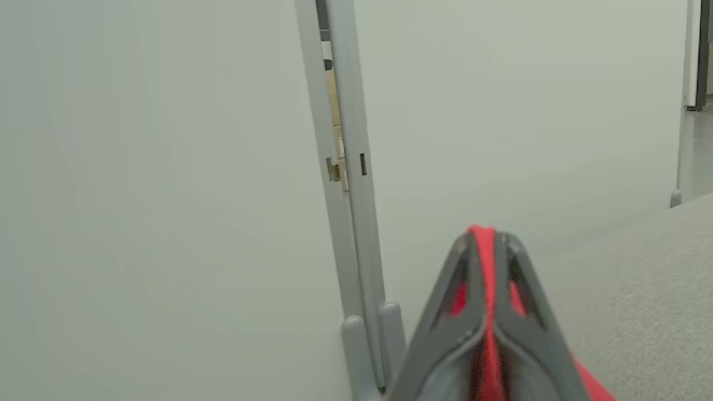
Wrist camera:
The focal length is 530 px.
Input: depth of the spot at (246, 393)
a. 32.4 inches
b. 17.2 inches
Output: a.
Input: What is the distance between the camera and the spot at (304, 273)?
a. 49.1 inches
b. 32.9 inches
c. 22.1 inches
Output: b.
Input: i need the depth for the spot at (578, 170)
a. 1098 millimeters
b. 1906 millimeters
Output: a.
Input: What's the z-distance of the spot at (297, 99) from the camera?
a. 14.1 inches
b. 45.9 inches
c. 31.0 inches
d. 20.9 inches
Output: c.
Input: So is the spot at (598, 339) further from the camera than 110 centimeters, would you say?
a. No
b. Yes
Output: a.
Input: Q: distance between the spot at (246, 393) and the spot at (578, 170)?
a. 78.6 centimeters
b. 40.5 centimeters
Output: a.
